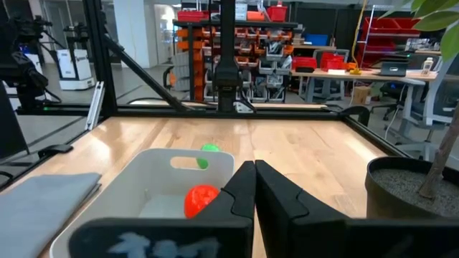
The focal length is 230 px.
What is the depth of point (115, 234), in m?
0.04
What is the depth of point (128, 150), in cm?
50.0
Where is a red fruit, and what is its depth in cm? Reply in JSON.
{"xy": [203, 193], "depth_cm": 29.6}
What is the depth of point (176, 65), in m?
2.67
